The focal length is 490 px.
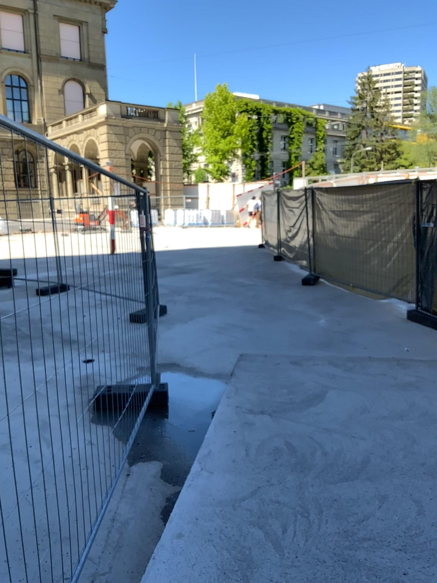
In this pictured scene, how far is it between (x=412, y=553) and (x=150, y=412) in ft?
8.41

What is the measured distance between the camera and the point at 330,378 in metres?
4.77

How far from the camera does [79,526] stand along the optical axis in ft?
8.91

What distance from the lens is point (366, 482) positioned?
112 inches

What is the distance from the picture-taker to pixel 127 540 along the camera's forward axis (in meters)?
2.66

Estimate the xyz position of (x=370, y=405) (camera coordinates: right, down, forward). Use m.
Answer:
(1.26, 0.96, 4.07)

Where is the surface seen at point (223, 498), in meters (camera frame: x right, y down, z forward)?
(0.02, 1.15, 2.70)

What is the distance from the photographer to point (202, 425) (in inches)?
159

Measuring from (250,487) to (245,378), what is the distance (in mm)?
2065

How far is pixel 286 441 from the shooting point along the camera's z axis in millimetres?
3412

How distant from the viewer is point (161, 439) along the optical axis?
3.84 meters

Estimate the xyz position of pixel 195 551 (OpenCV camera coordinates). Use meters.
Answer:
(-0.11, 1.21, 2.26)

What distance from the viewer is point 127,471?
3383mm

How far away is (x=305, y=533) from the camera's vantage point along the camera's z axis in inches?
94.3
